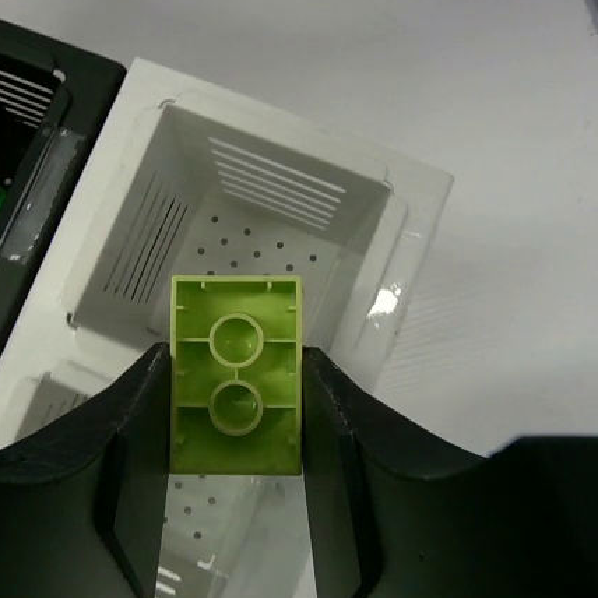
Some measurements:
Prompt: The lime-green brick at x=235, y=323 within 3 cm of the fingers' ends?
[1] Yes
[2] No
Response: 1

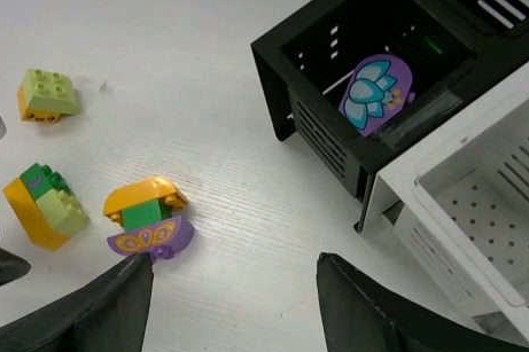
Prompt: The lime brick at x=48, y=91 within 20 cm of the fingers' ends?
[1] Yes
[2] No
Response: 2

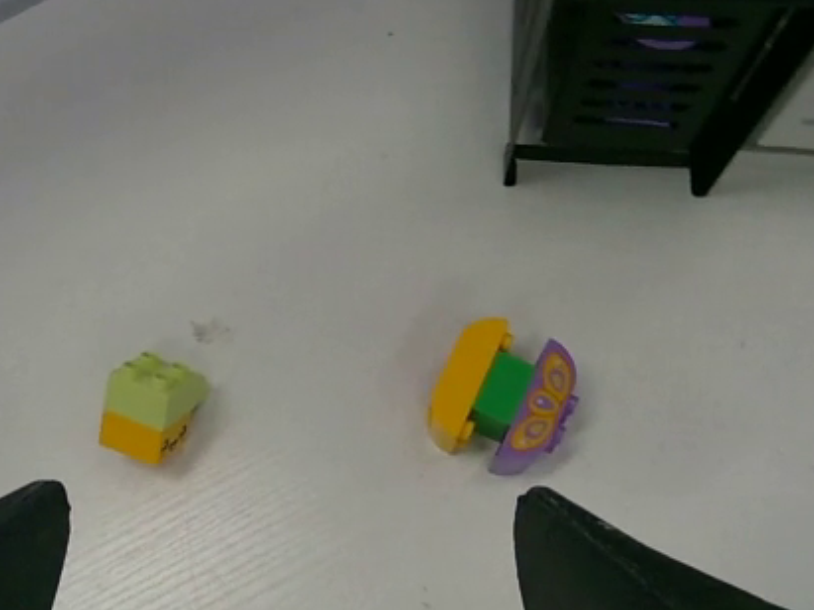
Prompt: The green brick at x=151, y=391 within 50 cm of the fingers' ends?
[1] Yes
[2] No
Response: 1

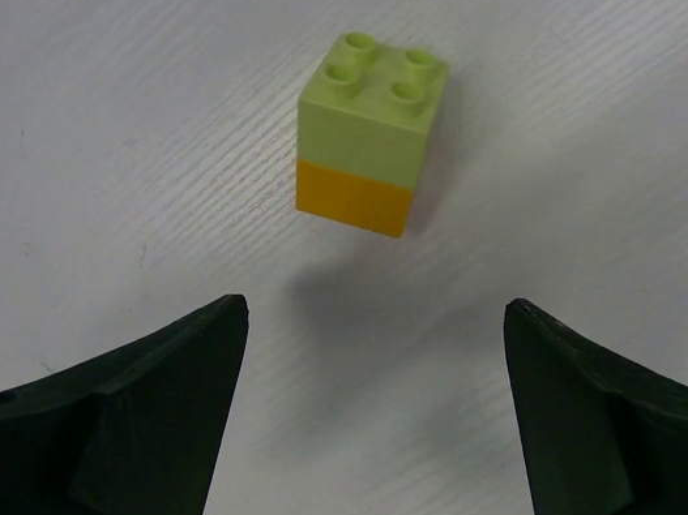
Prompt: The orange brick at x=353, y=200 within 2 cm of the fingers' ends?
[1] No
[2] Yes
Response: 1

